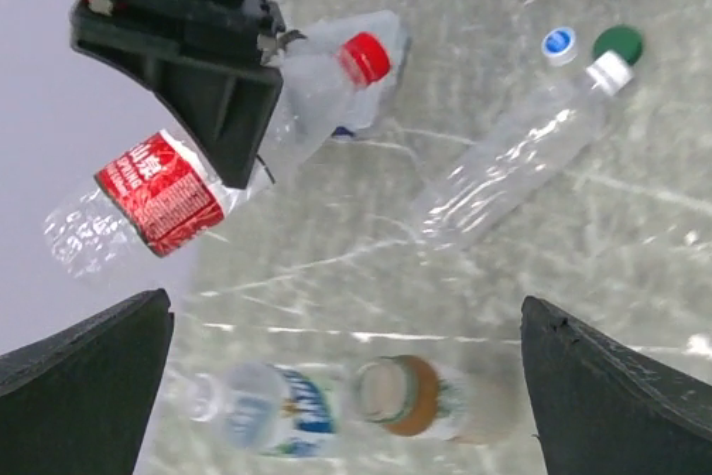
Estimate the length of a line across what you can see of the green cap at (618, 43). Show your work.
True size ≈ 3.8 cm
Edge pixels: (597, 39), (641, 48)
Apparent size = sqrt((641 - 597)^2 + (48 - 39)^2) = 45 px
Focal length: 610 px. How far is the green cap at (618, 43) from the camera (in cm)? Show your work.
Depth = focal length * true size / apparent size = 610 * 3.8 / 45 = 51.5 cm
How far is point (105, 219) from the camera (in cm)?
33.5
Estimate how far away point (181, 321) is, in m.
0.75
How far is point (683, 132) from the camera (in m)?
0.48
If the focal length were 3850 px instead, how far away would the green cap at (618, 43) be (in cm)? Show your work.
Depth = focal length * true size / apparent size = 3850 * 3.8 / 45 = 325.1 cm
